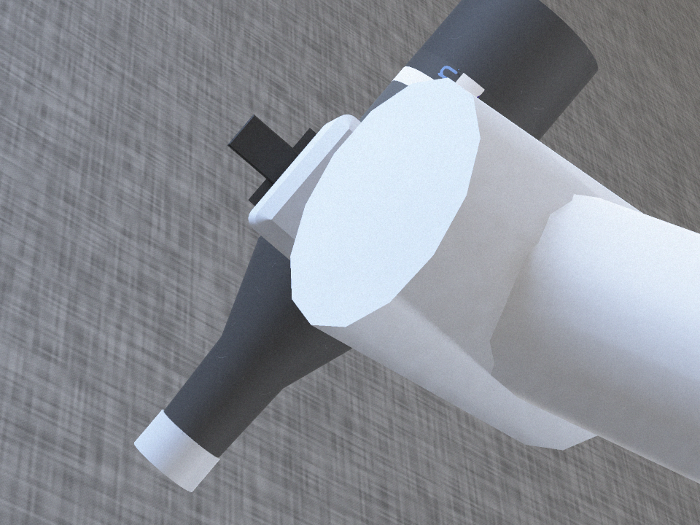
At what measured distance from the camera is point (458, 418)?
122.2cm

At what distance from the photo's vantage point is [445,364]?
35.1cm

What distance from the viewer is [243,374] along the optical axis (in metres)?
0.621

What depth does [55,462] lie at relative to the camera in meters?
0.900

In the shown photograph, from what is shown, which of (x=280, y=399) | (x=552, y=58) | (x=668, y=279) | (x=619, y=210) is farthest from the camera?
(x=280, y=399)

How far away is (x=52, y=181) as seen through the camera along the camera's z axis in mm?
1049

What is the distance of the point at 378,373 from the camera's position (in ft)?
3.877

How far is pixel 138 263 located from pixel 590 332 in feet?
2.488

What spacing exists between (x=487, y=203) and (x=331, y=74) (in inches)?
43.08

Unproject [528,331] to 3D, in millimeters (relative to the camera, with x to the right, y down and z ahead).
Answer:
(37, 14, 337)

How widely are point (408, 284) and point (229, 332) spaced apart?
0.302 metres

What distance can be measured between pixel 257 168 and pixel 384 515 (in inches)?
22.36

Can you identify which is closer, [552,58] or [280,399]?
[552,58]

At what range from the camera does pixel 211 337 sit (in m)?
1.069

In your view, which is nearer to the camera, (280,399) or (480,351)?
(480,351)

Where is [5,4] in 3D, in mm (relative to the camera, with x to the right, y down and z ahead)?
(-242, -181, 1132)

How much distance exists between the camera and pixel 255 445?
3.388ft

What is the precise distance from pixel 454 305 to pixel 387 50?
47.48 inches

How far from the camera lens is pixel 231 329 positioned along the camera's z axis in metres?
0.627

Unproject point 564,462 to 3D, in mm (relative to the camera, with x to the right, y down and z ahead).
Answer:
(172, 161, 1294)

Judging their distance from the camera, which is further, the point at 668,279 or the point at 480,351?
the point at 480,351

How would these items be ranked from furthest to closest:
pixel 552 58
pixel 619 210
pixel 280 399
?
pixel 280 399
pixel 552 58
pixel 619 210

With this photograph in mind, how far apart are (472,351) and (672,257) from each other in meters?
0.048
